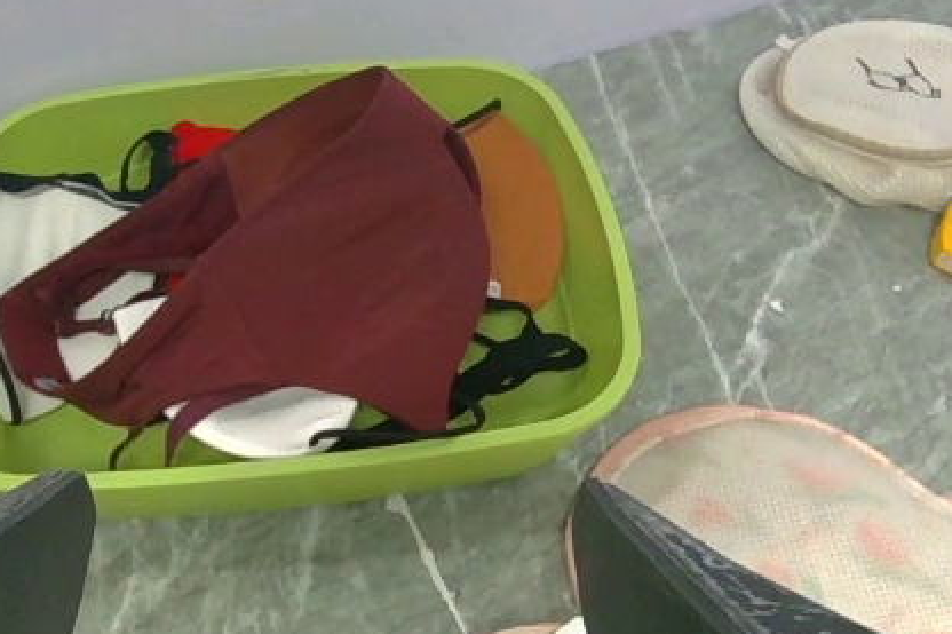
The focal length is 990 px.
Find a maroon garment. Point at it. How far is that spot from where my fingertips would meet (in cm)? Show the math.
Where the fingertips would meet: at (329, 498), depth ≈ 14.9 cm
Maroon garment: at (314, 227), depth ≈ 50.0 cm
Forward = object depth − fingertip depth = 50.0 − 14.9 = 35.1 cm
Right of the fingertips ≈ -2.2 cm
Down from the fingertips ≈ -9.5 cm
Straight-line distance = √(forward² + right² + down²) = √(35.1² + (-2.2)² + (-9.5)²) = 36.4 cm
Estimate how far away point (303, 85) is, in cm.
60.7
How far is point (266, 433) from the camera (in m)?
0.481
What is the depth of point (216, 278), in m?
0.496
